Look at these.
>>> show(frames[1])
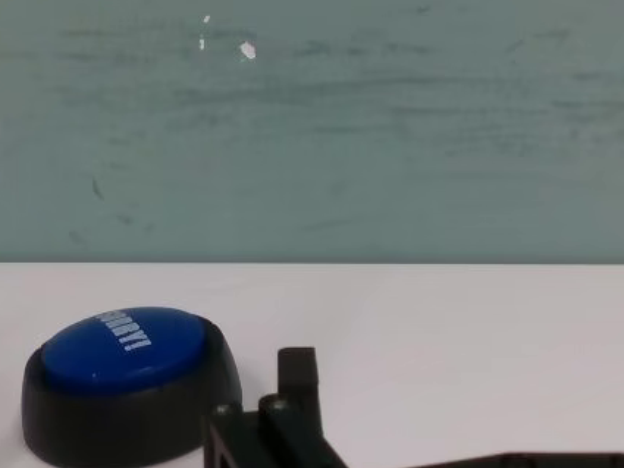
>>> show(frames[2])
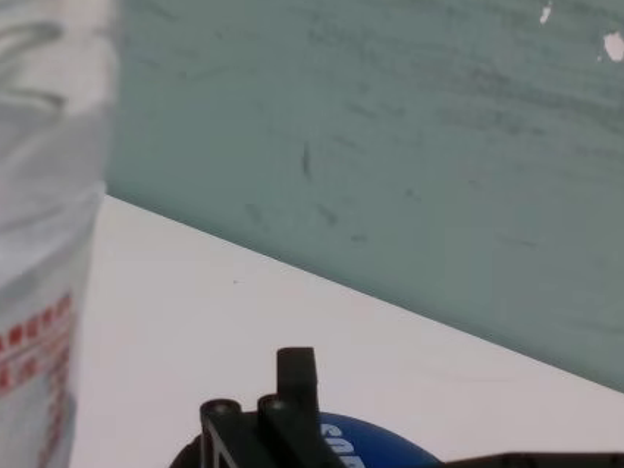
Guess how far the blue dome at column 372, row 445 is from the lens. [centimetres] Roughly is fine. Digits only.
21
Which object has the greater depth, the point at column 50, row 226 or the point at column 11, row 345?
point at column 50, row 226
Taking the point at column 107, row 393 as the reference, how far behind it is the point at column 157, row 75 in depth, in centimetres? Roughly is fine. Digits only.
13
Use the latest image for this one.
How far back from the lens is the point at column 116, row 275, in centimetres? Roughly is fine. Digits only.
35
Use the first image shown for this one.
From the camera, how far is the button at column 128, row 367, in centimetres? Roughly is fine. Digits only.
32
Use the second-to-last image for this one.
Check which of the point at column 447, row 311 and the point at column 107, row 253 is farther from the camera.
point at column 107, row 253
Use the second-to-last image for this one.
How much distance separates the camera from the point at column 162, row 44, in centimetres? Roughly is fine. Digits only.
49
